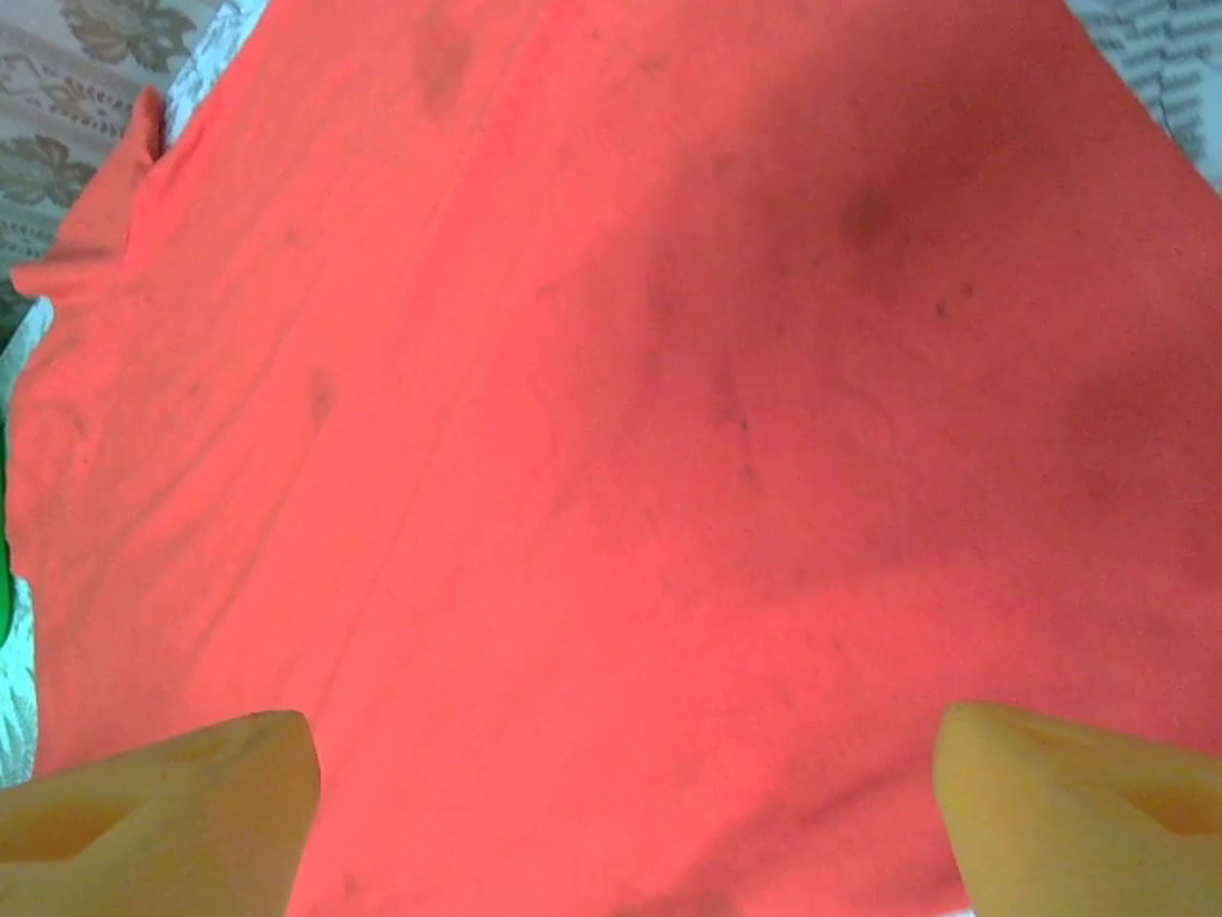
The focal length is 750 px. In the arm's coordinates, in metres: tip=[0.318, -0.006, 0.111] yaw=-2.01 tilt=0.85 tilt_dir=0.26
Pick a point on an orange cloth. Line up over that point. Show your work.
Orange cloth: at (613, 405)
Where the gripper would land: (878, 667)
Gap right in the image ≈ -0.072 m
Gap up in the image ≈ 0.073 m
Image right, in the arm's axes = (cos(yaw), sin(yaw)) = (cos(-2.01), sin(-2.01)) = (-0.425, -0.905)
Image up, in the arm's axes = (-sin(yaw), cos(yaw)) = (0.905, -0.425)
Move = gap right · image right + gap up · image up = -0.072 · (-0.425, -0.905) + 0.073 · (0.905, -0.425) = (0.097, 0.034) m
Target = tip + move = (0.318, -0.006) + (0.097, 0.034) = (0.415, 0.028) m
Length of the move = √(0.097² + 0.034²) = 0.103 m
Lined up to begin with (within 0.02 m)? 0.103 ≥ 0.02, so no
